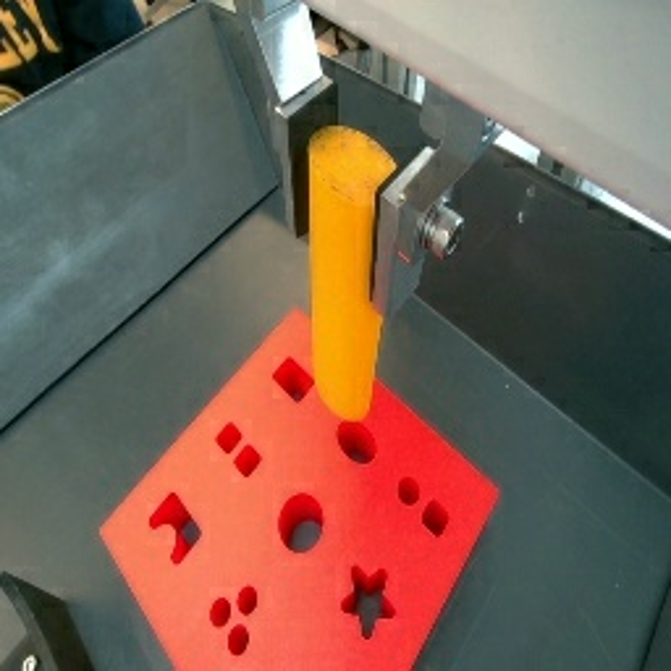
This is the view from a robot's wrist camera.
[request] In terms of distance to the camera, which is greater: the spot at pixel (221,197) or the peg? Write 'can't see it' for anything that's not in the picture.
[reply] the spot at pixel (221,197)
